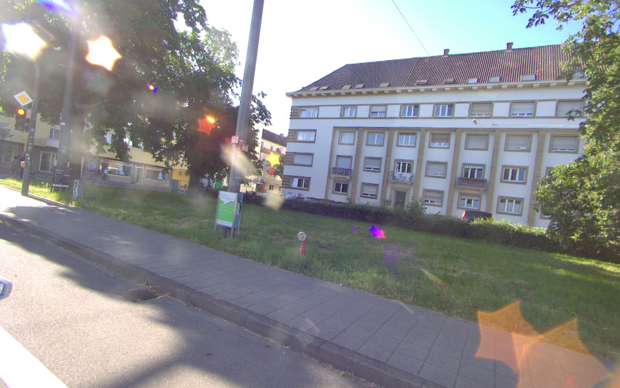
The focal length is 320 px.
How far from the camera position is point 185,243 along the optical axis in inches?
286

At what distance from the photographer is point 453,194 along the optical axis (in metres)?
34.3

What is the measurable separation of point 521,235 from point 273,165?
5285cm

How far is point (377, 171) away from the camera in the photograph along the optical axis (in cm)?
3871

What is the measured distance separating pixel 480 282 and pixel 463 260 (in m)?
3.36

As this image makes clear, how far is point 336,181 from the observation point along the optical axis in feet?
136

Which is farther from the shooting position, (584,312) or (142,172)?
(142,172)

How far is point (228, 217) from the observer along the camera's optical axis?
27.6ft

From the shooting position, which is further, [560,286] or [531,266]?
[531,266]

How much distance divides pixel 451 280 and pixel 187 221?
26.7 ft

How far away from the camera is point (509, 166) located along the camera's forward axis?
3230 cm

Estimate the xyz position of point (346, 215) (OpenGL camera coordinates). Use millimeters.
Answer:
(2544, -850, -22846)

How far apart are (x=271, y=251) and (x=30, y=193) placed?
12.1 metres

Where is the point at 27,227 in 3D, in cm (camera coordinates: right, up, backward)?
(-629, -53, -705)

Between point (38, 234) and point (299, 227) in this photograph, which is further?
point (299, 227)

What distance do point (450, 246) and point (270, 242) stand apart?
8394mm

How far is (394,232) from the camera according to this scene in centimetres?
1700

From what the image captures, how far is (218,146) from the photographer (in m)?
22.4

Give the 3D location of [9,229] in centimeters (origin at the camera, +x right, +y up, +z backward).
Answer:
(-674, -56, -711)

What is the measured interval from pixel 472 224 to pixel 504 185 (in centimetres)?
1696

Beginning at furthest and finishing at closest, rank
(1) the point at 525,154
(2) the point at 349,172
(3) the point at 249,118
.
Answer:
(2) the point at 349,172, (1) the point at 525,154, (3) the point at 249,118

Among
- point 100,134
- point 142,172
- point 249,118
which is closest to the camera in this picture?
point 249,118

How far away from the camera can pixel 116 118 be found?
14.9 meters
